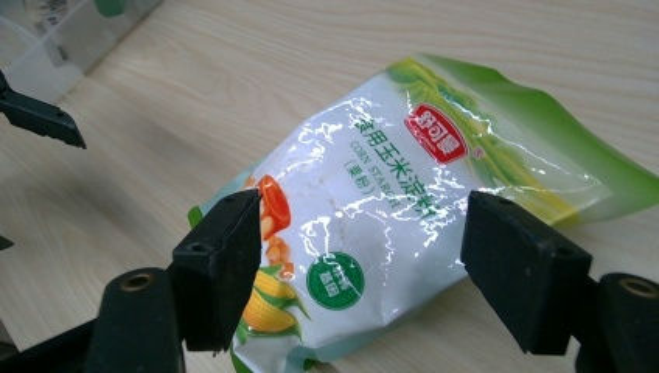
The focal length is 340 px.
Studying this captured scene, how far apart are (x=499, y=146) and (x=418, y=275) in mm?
72

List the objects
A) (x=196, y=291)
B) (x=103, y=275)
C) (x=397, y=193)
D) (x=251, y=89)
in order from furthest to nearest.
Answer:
(x=251, y=89) > (x=103, y=275) > (x=397, y=193) > (x=196, y=291)

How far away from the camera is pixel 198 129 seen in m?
0.282

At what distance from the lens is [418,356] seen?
16.7 centimetres

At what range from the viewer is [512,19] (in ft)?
0.801

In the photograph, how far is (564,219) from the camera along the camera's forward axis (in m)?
0.132

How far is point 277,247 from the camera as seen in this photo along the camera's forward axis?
159mm

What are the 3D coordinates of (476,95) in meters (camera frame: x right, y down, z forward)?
(0.078, -0.048, 0.177)

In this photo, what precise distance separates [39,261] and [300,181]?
0.236 m

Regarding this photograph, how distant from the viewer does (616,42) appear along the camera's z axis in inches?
8.41

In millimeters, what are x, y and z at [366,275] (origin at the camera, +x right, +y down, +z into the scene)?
(17, 39, 148)

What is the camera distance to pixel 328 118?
197 millimetres

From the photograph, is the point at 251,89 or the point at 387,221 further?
the point at 251,89

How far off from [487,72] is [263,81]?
175mm

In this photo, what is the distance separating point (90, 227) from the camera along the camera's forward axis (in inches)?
10.46

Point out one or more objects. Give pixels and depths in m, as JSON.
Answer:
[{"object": "bag", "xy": [403, 224], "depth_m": 0.156}]

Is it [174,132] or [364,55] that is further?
[174,132]

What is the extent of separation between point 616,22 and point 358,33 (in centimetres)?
17.6
